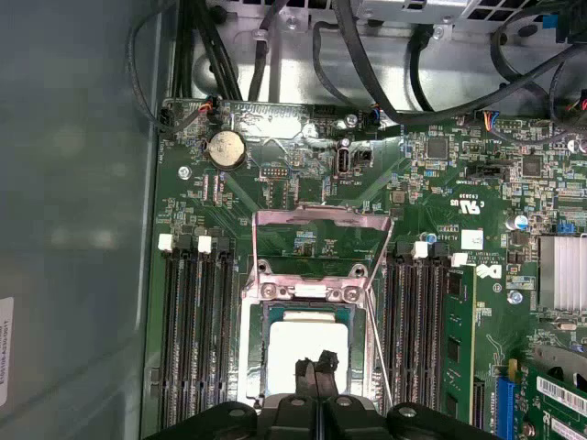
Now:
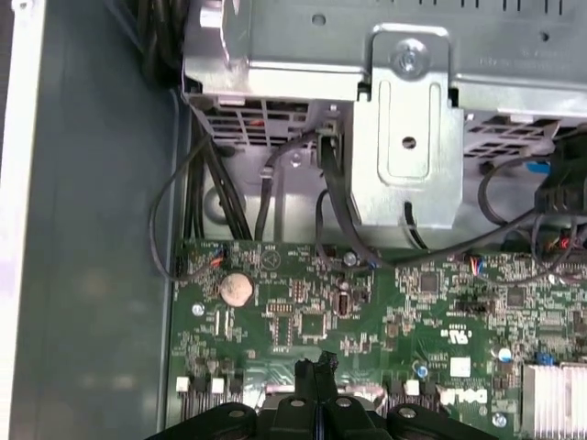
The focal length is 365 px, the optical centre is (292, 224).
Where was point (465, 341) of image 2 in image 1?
[477, 211]
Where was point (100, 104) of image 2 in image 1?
out of view
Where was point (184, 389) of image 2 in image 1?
[168, 248]
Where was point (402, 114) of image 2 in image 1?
out of view
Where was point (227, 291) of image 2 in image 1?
[216, 149]
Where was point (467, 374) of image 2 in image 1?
[479, 247]
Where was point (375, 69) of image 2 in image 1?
out of view
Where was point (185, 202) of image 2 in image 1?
[173, 67]
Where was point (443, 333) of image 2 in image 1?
[453, 202]
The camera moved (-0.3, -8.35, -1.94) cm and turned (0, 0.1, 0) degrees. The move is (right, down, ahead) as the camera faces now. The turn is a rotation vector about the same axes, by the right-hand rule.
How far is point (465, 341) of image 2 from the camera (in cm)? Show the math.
Match in image 1: (477, 211)
Lens distortion: small
Without the rotation = (477, 211) rotated by (0, -0.1, 0) degrees = (476, 211)
Parallax in y = 211 − 341 = -130 px
Pixels from centre = 211 − 224 = -13 px
Depth = (focal length × move down − pixels from centre × move ahead) / parallax = (365 × (-8.35) − (-13) × (-1.94)) / (-130) = (-3047.75 − 25.22) / (-130) = -3072.97 / (-130) = 23.6 cm
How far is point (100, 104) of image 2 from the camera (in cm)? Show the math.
Match in image 1: out of view, so can't triangulate
Estimated depth ≈ 13.3 cm
